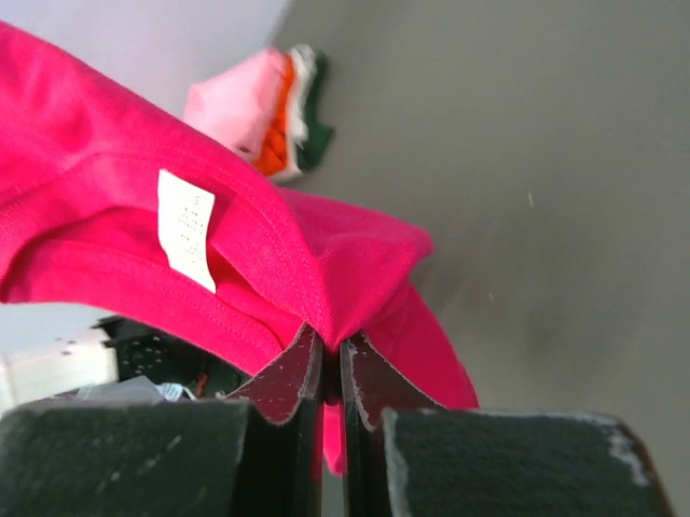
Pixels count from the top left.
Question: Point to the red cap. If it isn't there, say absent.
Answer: absent

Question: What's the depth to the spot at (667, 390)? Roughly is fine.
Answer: about 32 centimetres

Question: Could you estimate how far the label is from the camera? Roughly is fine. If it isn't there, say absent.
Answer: about 15 centimetres

